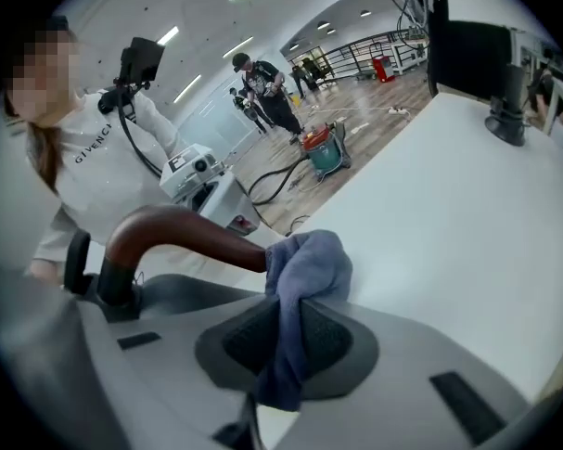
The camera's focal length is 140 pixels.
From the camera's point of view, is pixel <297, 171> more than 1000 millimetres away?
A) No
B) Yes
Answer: B
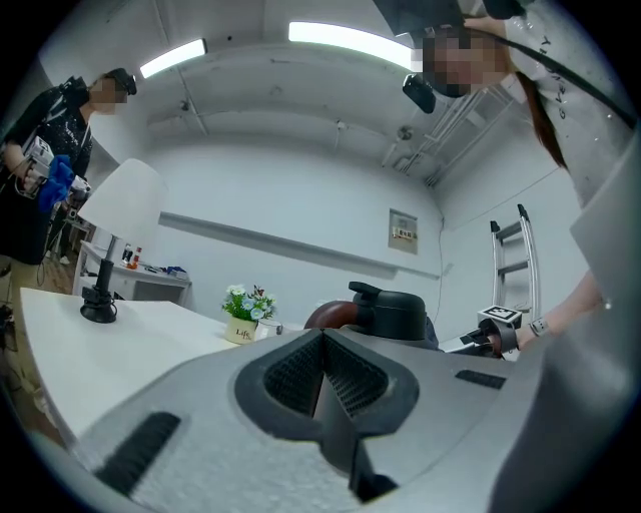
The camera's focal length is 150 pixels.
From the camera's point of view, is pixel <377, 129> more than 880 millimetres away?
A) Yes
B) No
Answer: A
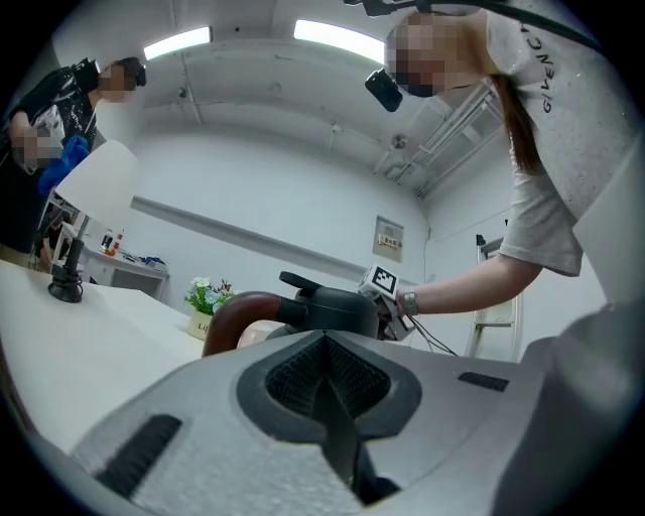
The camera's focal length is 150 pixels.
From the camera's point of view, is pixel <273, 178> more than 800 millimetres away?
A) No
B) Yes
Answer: B
